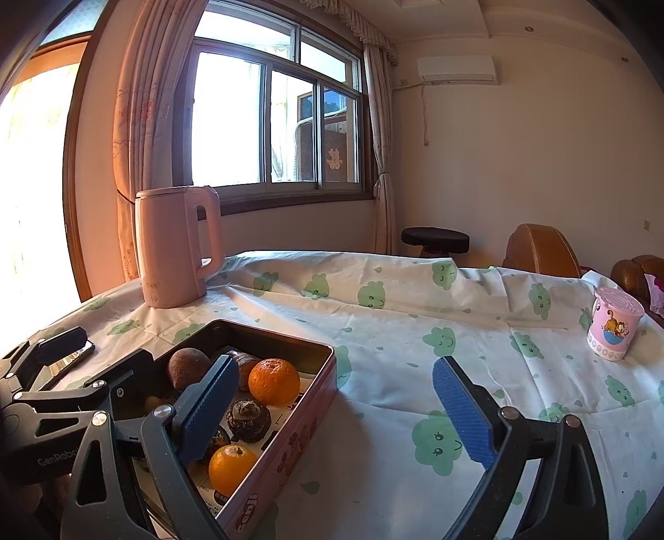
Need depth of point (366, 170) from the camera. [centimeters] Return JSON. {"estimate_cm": 219.4}
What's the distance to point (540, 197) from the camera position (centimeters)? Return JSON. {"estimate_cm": 162.6}
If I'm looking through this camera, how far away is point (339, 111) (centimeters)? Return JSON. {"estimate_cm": 188.9}
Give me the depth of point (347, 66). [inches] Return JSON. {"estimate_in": 73.5}
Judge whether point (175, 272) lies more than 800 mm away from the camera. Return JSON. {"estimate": false}
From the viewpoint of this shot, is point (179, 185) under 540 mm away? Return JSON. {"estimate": false}
